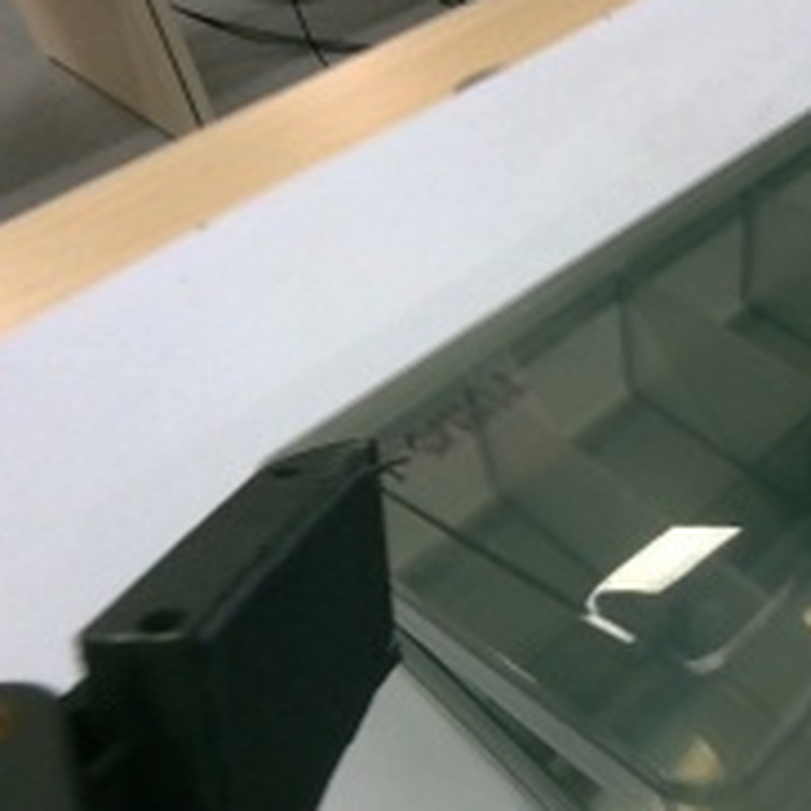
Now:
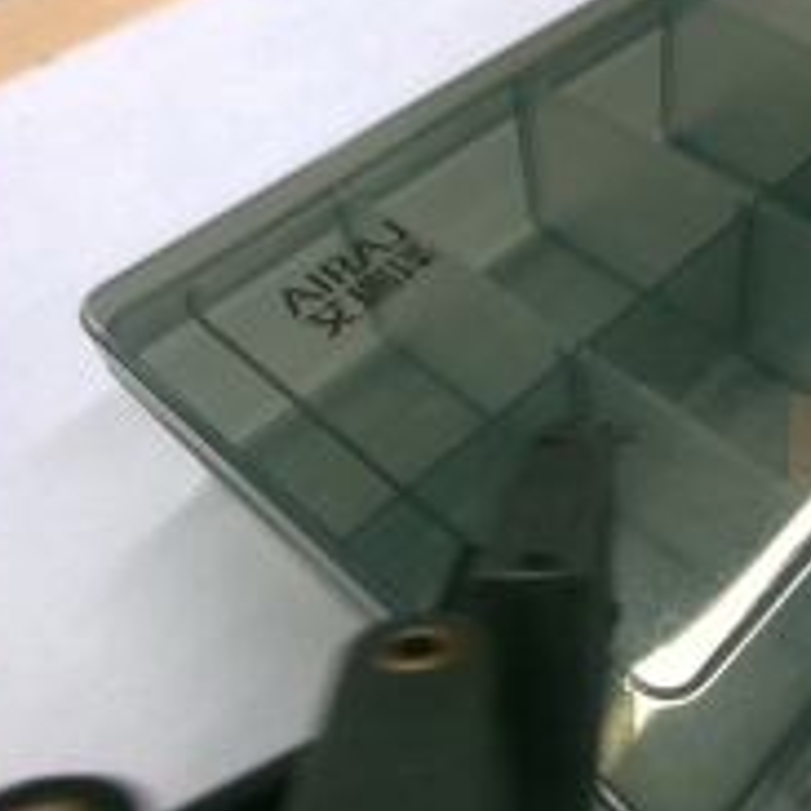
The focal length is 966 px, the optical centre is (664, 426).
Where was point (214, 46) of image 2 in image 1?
[345, 211]
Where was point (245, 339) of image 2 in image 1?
[398, 512]
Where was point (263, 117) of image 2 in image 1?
[389, 279]
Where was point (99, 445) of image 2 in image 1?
hidden
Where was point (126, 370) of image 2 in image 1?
hidden
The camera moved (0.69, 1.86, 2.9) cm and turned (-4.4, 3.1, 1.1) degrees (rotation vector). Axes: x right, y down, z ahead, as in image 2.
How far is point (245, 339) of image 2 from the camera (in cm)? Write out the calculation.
Same point in image 1: (398, 512)
Lens distortion: small
With the camera's turn undone = (398, 512) rotated by (4.4, -3.1, -1.1) degrees = (343, 444)
Shift in y = 444 - 339 = 105 px
Pixels from centre = 444 - 426 = 18 px
Depth = (focal length × move down - pixels from centre × move ahead) / shift = (966 × 1.86 - 18 × 2.9) / 105 = (1796.76 - 52.2) / 105 = 1744.56 / 105 = 16.6 cm
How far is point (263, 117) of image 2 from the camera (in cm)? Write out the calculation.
Same point in image 1: (389, 279)
Lens distortion: small
With the camera's turn undone = (389, 279) rotated by (4.4, -3.1, -1.1) degrees = (323, 205)
Shift in y = 205 - 117 = 88 px
Pixels from centre = 205 - 426 = -221 px
Depth = (focal length × move down - pixels from centre × move ahead) / shift = (966 × 1.86 - (-221) × 2.9) / 88 = (1796.76 - (-640.9)) / 88 = 2437.66 / 88 = 27.7 cm
